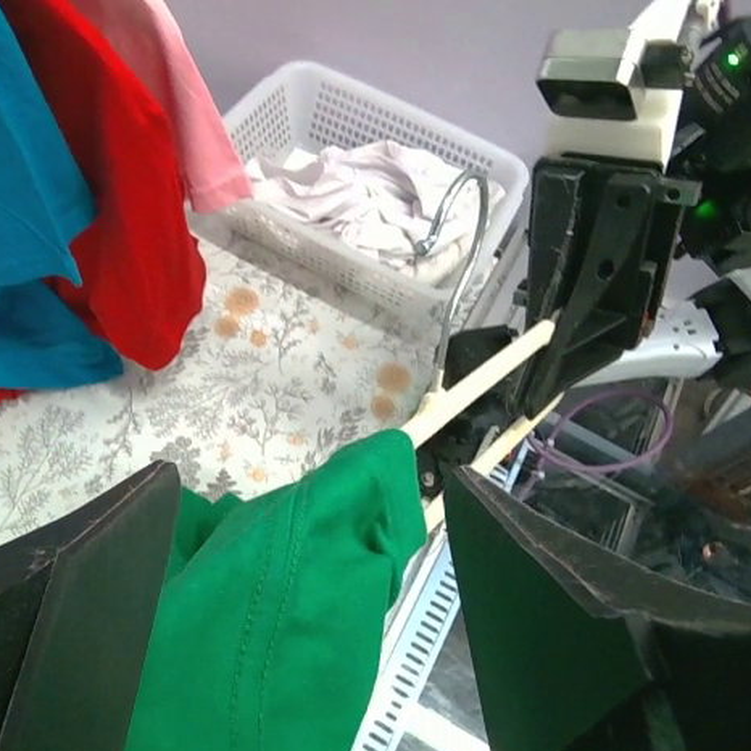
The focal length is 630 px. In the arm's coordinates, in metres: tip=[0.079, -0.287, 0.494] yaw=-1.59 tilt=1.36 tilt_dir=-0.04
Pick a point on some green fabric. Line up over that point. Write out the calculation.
Green fabric: at (286, 579)
Where the gripper would land: (293, 505)
Error right in the picture ≈ -0.002 m
Error up in the picture ≈ -0.021 m
Picture right, in the arm's axes = (cos(yaw), sin(yaw)) = (cos(-1.59), sin(-1.59)) = (-0.019, -1.000)
Picture up, in the arm's axes = (-sin(yaw), cos(yaw)) = (1.000, -0.019)
Move = error right · picture right + error up · picture up = -0.002 · (-0.019, -1.000) + (-0.021) · (1.000, -0.019) = (-0.021, 0.002) m
Goal = tip + move = (0.079, -0.287) + (-0.021, 0.002) = (0.058, -0.285) m
Length of the move = √((-0.021)² + 0.002²) = 0.021 m
Already lined up (within 0.02 m)? 0.021 ≥ 0.02, so no
